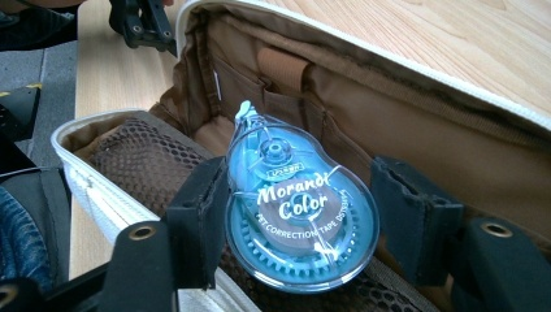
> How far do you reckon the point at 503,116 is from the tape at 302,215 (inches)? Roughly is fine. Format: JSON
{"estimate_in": 3}
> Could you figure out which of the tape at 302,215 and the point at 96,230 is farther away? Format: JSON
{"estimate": "point at 96,230"}
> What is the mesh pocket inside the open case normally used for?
Holding small items
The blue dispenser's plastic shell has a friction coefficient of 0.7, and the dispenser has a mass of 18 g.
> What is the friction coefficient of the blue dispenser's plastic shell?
The friction coefficient of its plastic shell is 0.7.
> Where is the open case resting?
The open case is on a light wooden table.
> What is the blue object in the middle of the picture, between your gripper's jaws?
A correction tape dispenser
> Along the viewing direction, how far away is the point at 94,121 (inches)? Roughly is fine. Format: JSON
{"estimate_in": 6}
